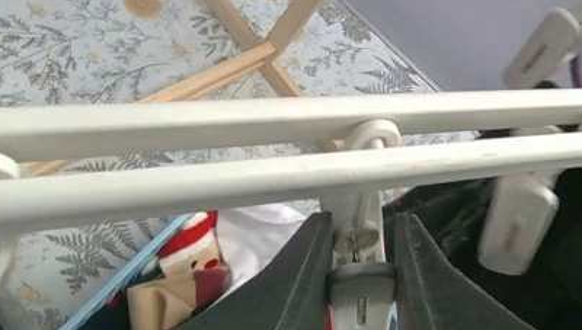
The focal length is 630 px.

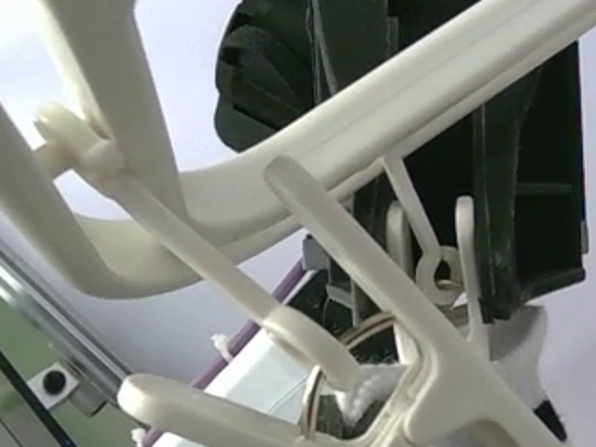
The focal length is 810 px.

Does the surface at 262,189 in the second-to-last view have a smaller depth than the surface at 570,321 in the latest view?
Yes.
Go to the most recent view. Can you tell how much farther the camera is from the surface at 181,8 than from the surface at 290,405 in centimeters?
37.5 cm.
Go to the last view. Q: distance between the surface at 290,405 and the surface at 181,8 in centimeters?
46.9 cm.
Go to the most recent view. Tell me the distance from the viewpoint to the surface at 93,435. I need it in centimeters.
83.7 cm.
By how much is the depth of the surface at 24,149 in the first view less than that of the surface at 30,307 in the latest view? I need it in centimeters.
73.5 cm.
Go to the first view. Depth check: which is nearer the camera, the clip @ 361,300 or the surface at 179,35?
The clip @ 361,300.
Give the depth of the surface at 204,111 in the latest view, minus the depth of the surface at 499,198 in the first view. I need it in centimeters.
53.4 cm.
